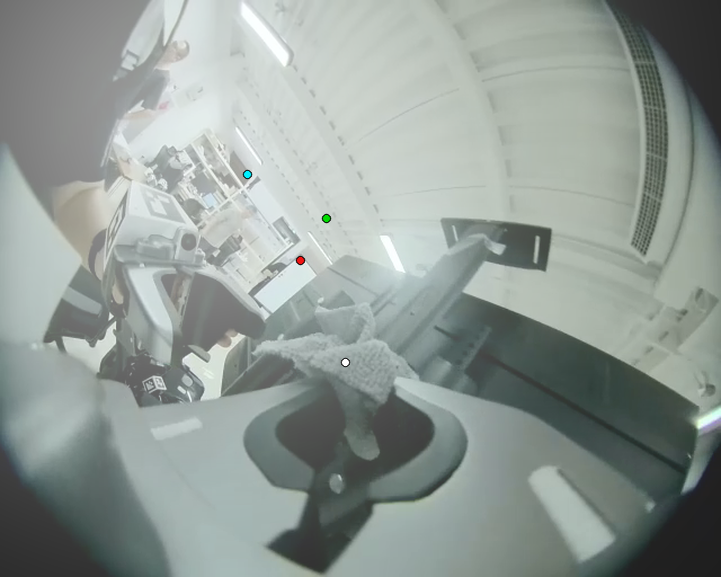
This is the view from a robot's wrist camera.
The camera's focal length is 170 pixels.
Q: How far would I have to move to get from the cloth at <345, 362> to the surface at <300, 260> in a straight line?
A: roughly 2.41 m
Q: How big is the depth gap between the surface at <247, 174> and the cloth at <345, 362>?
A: 3.76 m.
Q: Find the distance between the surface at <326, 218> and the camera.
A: Looks like 3.53 m.
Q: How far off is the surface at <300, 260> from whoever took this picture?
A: About 2.29 m.
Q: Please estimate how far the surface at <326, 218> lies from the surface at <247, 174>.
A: About 3.12 m.
